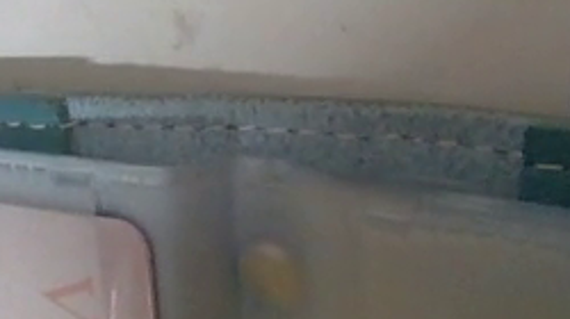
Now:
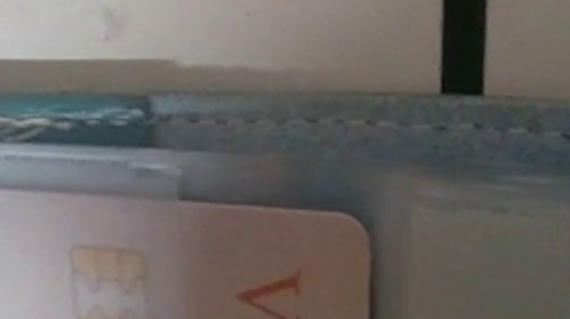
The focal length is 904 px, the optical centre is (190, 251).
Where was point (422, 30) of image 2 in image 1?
[555, 56]
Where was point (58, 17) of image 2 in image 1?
[123, 18]
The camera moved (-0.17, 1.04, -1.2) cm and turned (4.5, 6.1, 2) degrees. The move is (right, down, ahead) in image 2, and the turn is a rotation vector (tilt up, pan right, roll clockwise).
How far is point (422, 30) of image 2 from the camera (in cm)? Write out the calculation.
Same point in image 1: (555, 56)
Lens distortion: small
Corrected for the turn = (555, 56) rotated by (-4.5, -6.1, -2) degrees = (438, 124)
Shift in y = 124 - 30 = 94 px
Pixels from centre = 124 - 251 = -127 px
Depth = (focal length * move down - pixels from centre * move ahead) / shift = (904 * 1.04 - (-127) * (-1.2)) / 94 = (940.16 - 152.4) / 94 = 787.76 / 94 = 8.4 cm
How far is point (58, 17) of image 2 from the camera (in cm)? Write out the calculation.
Same point in image 1: (123, 18)
Lens distortion: small
Corrected for the turn = (123, 18) rotated by (-4.5, -6.1, -2) degrees = (20, 94)
Shift in y = 94 - 17 = 77 px
Pixels from centre = 94 - 251 = -157 px
Depth = (focal length * move down - pixels from centre * move ahead) / shift = (904 * 1.04 - (-157) * (-1.2)) / 77 = (940.16 - 188.4) / 77 = 751.76 / 77 = 9.8 cm
